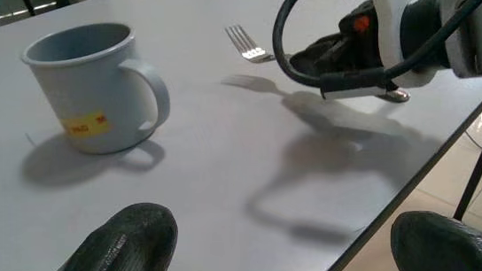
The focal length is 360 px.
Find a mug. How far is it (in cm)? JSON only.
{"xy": [86, 67], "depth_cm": 23.1}
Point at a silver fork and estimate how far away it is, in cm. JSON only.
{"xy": [245, 45], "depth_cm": 40.8}
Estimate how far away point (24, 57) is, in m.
0.241
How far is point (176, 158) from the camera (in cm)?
27.3
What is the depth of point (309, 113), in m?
0.303
